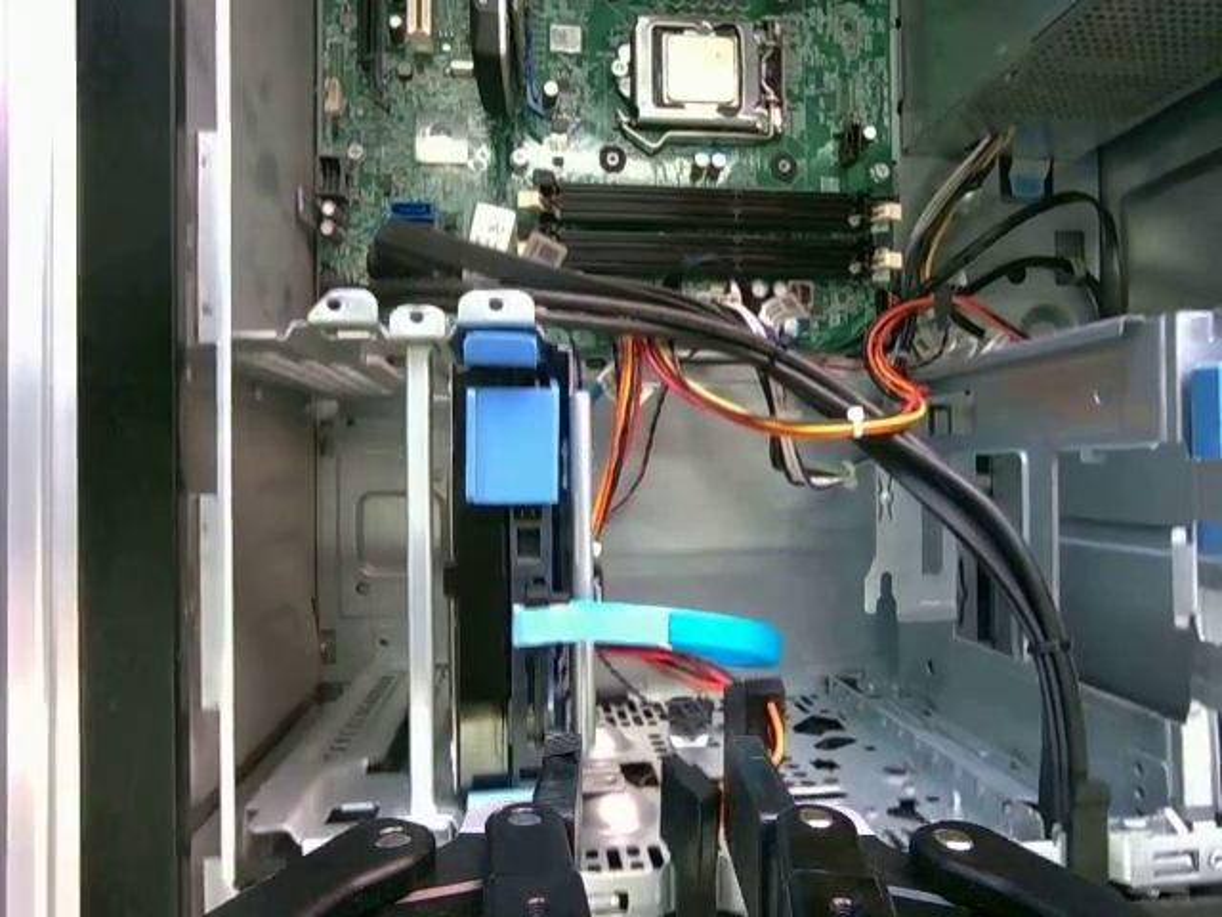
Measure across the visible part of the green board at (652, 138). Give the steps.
True size ~ 24.3 cm
Endpoints: (319, 138), (888, 138)
Size in pixels = 888 - 319 = 569 px
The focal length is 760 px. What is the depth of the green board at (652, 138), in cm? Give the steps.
Depth = focal length * true size / size in pixels = 760 * 24.3 / 569 = 32.5 cm
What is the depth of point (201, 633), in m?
0.155
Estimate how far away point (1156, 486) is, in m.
0.194
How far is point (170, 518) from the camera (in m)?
0.149
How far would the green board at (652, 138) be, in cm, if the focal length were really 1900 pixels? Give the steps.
Depth = focal length * true size / size in pixels = 1900 * 24.3 / 569 = 81.1 cm
